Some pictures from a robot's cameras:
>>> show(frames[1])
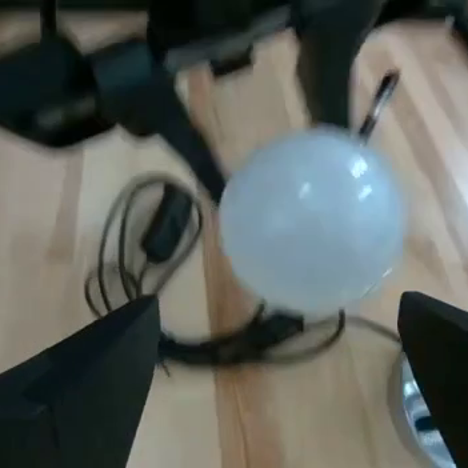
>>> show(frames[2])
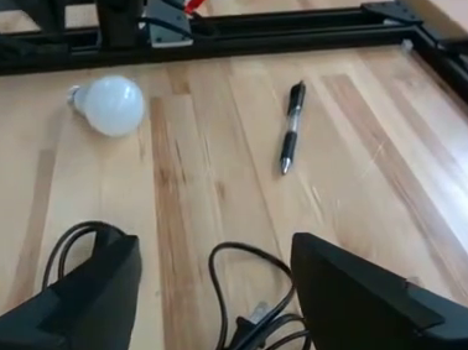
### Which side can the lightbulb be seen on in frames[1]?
Right.

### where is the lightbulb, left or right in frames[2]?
Left.

